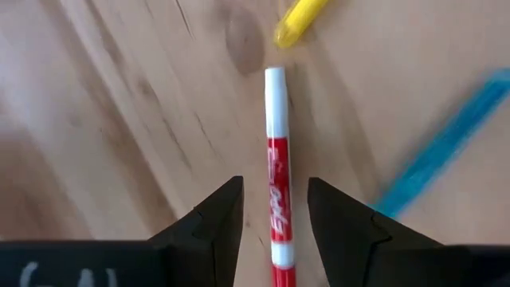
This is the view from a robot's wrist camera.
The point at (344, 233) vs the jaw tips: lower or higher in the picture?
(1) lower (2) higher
(1) lower
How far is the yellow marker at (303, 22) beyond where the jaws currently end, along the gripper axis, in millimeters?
22 mm.
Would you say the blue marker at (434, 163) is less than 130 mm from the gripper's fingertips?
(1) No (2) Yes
(2) Yes
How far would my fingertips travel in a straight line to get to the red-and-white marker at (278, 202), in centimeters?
0.8 cm.
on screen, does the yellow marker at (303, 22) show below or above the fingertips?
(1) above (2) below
(1) above
